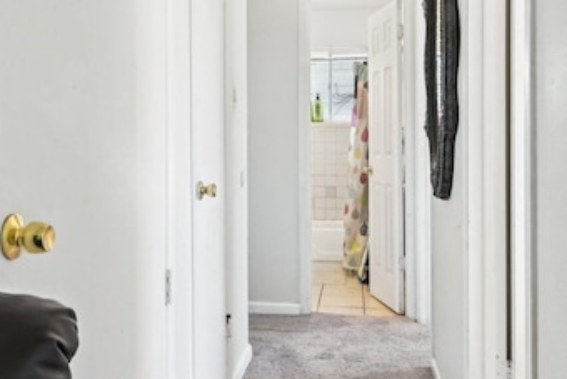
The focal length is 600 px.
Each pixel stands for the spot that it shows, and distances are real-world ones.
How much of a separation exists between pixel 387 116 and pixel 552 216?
3042 mm

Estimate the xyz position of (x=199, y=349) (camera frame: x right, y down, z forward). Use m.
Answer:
(-0.30, 0.57, 2.18)

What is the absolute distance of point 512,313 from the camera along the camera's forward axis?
2.15 m

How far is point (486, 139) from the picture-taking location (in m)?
2.10

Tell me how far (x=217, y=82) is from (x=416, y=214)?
80.6 inches

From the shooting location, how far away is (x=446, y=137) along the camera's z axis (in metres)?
2.39

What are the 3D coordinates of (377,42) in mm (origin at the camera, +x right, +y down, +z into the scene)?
(692, -1086, 4405)

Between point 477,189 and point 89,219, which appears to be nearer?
point 89,219

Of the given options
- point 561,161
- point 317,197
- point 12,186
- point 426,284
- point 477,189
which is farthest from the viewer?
point 317,197

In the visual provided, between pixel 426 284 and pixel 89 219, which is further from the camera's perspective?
pixel 426 284

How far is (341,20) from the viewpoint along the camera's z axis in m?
6.06

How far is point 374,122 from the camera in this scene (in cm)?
450

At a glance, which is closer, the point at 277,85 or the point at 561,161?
the point at 561,161

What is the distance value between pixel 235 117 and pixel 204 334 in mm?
1076

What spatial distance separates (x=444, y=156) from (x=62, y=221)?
171 centimetres

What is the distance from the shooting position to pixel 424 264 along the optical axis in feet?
13.2

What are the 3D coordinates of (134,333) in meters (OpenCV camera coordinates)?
(-0.37, 0.35, 1.49)

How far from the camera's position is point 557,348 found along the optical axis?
4.04 ft

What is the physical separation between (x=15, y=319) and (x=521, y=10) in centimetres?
199

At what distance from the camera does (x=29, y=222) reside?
99 centimetres

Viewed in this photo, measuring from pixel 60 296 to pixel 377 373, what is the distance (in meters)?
2.30

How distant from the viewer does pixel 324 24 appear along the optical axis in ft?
19.9

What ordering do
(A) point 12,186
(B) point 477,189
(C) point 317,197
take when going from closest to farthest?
1. (A) point 12,186
2. (B) point 477,189
3. (C) point 317,197
